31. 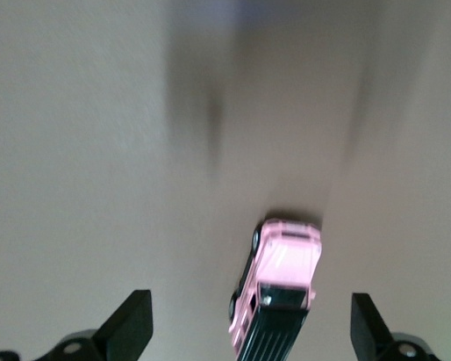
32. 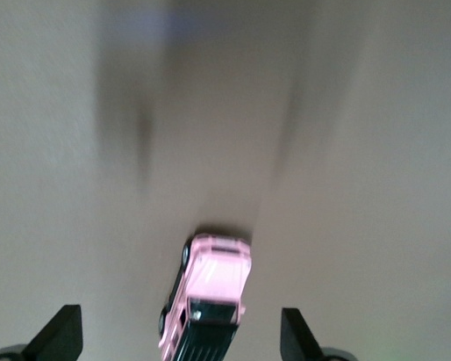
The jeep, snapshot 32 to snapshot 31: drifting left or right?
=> Right
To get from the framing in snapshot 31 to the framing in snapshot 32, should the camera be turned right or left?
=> Right
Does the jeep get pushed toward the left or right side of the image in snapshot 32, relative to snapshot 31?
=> Left
